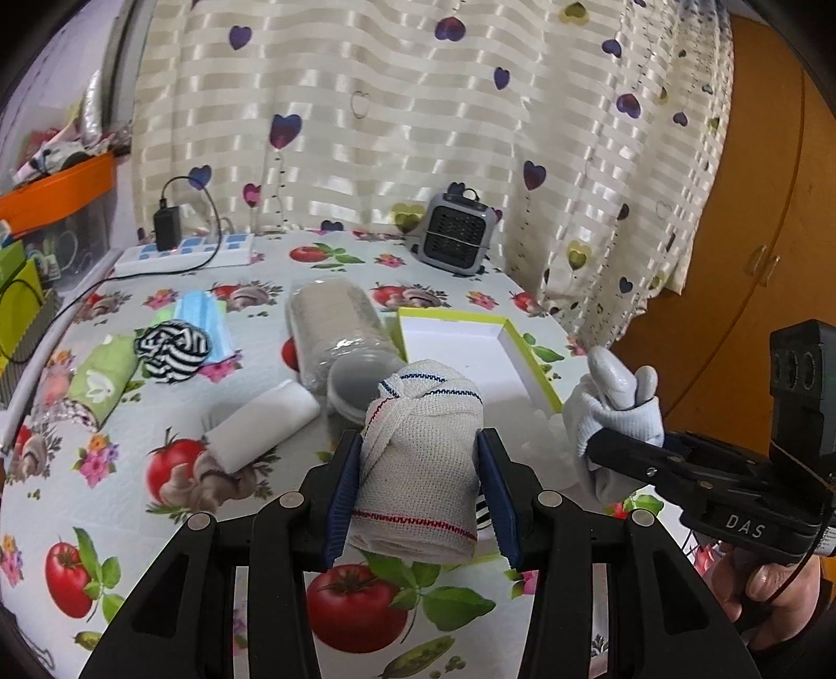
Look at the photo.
checking depth order, the rolled beige bandage cloth near (420, 460) or the blue face mask near (205, 318) nearer the camera?
The rolled beige bandage cloth
checking depth order, the green-rimmed white box near (461, 345) or the fruit-print tablecloth near (157, 433) nearer the camera?
The fruit-print tablecloth
checking depth order, the power strip near (182, 252) or the white roll near (261, 424) nearer the camera?
The white roll
